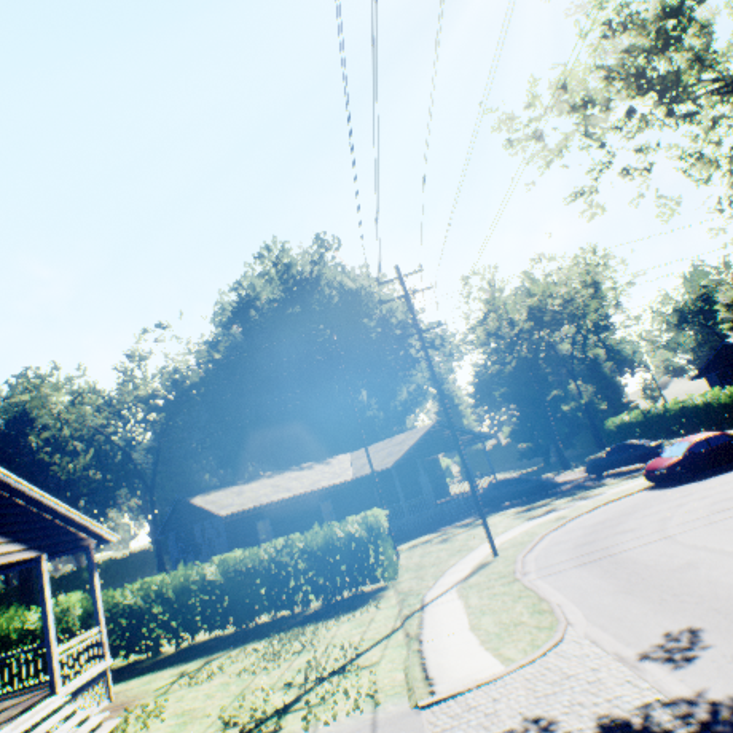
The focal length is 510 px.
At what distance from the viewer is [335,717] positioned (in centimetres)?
961

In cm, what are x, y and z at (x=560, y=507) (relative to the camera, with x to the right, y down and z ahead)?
(952, 692, 2618)

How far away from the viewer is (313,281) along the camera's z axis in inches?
2310

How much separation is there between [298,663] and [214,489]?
922 inches

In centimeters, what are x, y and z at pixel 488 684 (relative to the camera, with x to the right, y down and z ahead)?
(207, 547, 919)

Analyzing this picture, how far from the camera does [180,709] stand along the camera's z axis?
12563mm

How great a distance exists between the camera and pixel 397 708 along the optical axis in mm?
9381

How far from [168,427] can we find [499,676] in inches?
1911

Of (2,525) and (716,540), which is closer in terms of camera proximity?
(2,525)

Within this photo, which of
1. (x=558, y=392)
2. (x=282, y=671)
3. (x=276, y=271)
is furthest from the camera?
(x=558, y=392)

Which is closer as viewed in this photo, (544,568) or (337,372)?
(544,568)

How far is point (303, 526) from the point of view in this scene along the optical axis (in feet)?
112

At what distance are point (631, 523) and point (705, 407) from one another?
108 ft

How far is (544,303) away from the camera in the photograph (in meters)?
46.3

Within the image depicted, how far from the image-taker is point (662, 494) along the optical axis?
22.3m

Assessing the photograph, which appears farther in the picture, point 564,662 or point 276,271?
point 276,271

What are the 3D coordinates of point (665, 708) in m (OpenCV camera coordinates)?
(3.89, 4.46, 7.11)

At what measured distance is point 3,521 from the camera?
1247 cm

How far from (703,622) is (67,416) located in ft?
169

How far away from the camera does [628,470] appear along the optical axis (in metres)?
33.7

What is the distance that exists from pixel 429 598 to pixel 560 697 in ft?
26.8

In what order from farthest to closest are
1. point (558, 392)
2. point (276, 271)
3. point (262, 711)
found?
1. point (558, 392)
2. point (276, 271)
3. point (262, 711)

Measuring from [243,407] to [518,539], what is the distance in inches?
1413
